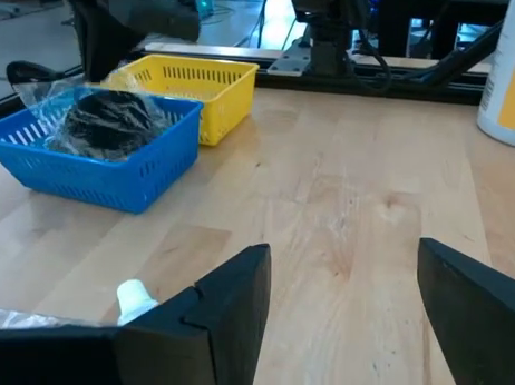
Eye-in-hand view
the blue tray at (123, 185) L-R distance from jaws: Left 151 mm
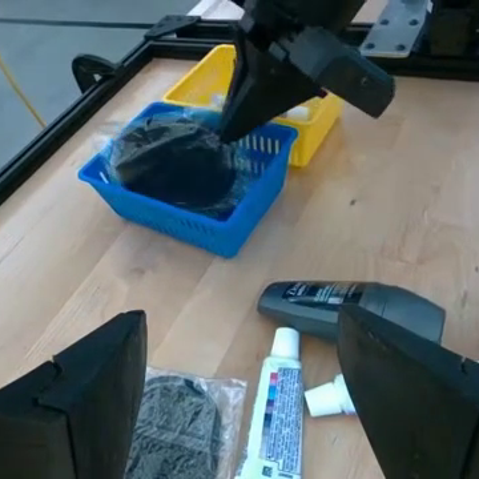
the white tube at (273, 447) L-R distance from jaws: Right 32 mm
